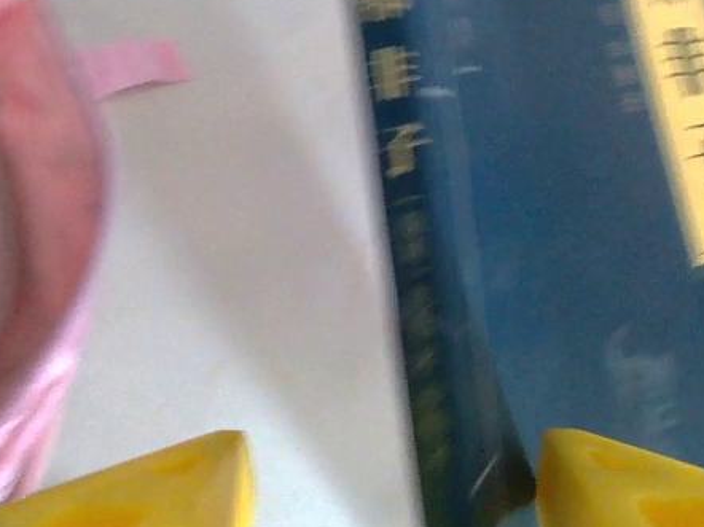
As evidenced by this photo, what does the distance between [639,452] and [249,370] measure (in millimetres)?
284

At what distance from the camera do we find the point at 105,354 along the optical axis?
293 millimetres

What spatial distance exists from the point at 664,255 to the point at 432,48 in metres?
0.064

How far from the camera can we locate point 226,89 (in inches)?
15.40

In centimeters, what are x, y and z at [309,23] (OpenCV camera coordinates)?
(-3.2, -18.4, 47.2)

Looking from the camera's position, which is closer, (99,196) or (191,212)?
(99,196)

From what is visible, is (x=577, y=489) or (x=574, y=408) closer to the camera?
(x=577, y=489)

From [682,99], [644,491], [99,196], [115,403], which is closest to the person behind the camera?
[644,491]

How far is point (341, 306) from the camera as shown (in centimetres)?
41.3

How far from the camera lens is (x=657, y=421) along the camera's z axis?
0.114 m

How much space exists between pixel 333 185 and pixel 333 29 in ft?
0.466

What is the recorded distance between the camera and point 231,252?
0.359 m

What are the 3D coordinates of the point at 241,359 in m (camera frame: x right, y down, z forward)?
(-0.059, 0.051, 0.345)

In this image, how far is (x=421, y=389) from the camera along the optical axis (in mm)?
93

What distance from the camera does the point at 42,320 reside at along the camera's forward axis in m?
0.217

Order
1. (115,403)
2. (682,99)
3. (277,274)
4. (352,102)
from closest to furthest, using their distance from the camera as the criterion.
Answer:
(682,99)
(115,403)
(277,274)
(352,102)

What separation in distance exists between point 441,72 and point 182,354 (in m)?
0.256

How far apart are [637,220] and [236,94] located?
0.322 meters

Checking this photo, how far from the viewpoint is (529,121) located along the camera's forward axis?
105 millimetres

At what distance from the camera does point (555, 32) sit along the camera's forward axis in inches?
4.38

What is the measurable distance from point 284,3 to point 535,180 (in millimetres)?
402

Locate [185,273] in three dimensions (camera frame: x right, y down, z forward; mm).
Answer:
(-87, 5, 334)

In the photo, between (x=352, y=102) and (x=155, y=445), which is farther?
(x=352, y=102)
